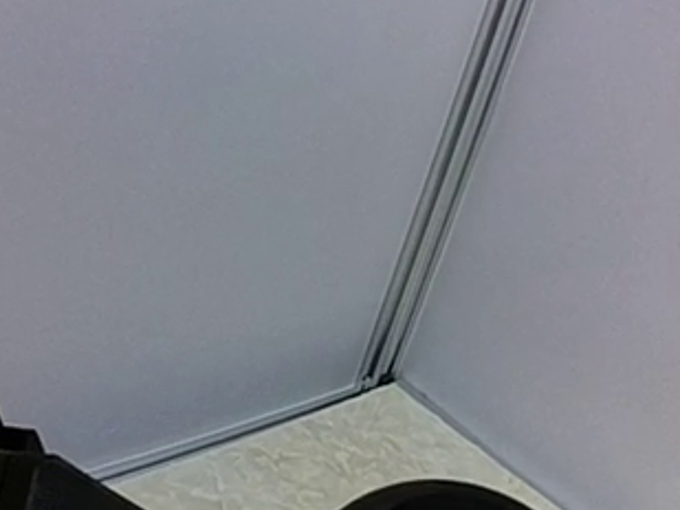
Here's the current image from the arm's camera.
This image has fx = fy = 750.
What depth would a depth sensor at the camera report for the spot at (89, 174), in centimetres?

about 49.3 centimetres

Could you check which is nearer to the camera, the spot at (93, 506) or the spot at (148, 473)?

the spot at (93, 506)

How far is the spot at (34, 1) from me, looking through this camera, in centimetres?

about 40.4 centimetres

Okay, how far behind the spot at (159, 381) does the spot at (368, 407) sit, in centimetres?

about 13.9 centimetres

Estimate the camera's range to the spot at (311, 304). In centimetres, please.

about 73.9 centimetres

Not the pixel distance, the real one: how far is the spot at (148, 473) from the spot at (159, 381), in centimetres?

about 8.2 centimetres

